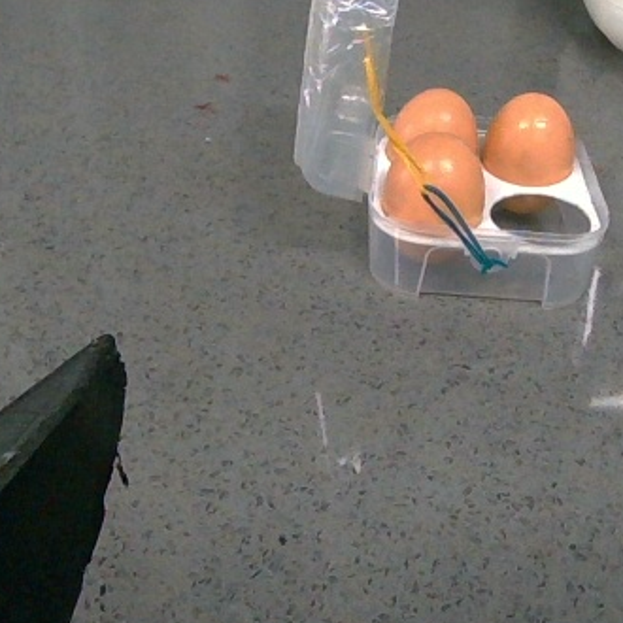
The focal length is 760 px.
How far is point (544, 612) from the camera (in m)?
0.204
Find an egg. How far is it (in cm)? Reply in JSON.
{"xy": [433, 110], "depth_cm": 33.5}
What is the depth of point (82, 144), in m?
0.411
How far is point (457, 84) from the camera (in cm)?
50.5
